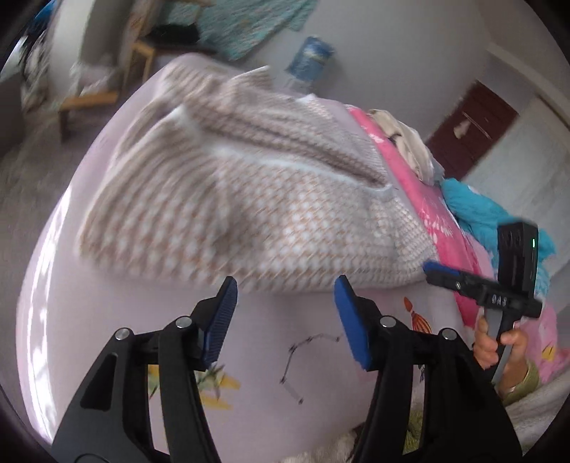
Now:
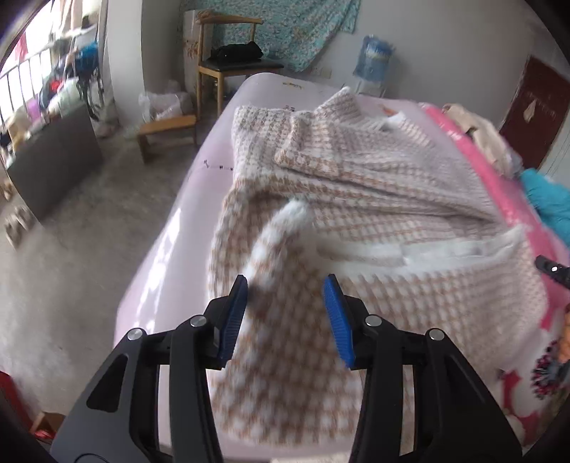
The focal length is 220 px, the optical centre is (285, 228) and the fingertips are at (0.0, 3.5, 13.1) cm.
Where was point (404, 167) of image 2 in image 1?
[292, 120]
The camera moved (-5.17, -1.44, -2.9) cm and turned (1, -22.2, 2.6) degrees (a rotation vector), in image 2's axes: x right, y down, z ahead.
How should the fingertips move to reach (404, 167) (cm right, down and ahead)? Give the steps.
Same point in image 1: (292, 120)
Lens distortion: too large to triangulate
Estimated depth ≈ 24.4 cm
Right of the camera ≈ 15.2 cm
Down from the camera ≈ -7.8 cm
From the fingertips = (right, down, depth) - fingertips = (15.2, -7.8, 24.4) - (0.0, 3.5, 13.1) = (15.2, -11.3, 11.3) cm
Between the fingers? no
